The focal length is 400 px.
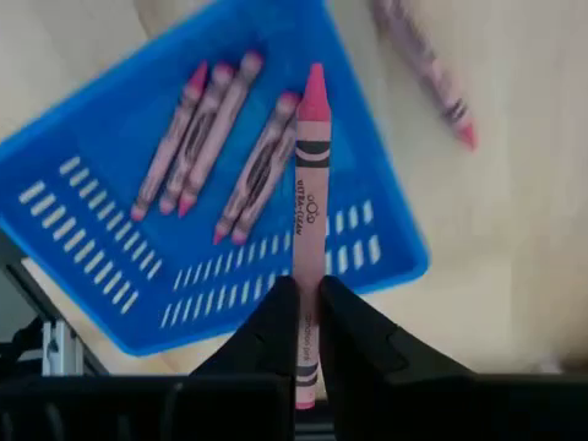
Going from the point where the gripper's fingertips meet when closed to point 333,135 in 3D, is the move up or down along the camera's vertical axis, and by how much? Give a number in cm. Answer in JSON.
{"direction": "up", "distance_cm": 5.8}

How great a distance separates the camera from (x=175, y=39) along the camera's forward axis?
0.114 meters

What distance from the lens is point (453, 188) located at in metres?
0.191

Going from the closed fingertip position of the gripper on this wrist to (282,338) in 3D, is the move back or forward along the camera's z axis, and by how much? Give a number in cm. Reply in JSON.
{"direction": "back", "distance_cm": 4.0}

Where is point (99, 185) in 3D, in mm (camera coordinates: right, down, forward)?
(-101, -18, 201)

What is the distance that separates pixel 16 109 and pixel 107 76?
0.352 ft

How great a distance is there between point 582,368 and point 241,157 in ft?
0.773

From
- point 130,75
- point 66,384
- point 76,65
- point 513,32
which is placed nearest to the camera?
point 66,384

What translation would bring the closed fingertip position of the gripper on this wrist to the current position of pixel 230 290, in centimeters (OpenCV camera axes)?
(-3.6, 1.6, 8.5)

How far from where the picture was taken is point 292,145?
0.181m

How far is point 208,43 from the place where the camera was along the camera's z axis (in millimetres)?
159

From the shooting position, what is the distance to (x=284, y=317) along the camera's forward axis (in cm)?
7.8

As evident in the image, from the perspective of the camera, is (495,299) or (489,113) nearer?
(489,113)

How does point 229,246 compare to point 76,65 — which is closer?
point 76,65

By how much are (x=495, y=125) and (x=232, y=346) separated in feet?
0.514

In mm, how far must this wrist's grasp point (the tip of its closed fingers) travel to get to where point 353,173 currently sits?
94

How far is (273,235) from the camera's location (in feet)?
0.681

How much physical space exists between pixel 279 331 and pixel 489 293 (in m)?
0.186

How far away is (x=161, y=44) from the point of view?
11.5 cm

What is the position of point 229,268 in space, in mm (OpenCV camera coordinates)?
(-34, 25, 206)

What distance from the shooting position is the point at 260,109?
17.8cm

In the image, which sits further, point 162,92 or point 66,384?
point 162,92

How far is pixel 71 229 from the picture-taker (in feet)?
0.598

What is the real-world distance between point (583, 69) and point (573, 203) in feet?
0.203

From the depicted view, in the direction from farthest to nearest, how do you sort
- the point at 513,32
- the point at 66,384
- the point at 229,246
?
the point at 229,246 > the point at 513,32 > the point at 66,384

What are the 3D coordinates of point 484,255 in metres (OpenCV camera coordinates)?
(0.098, 0.018, 0.209)
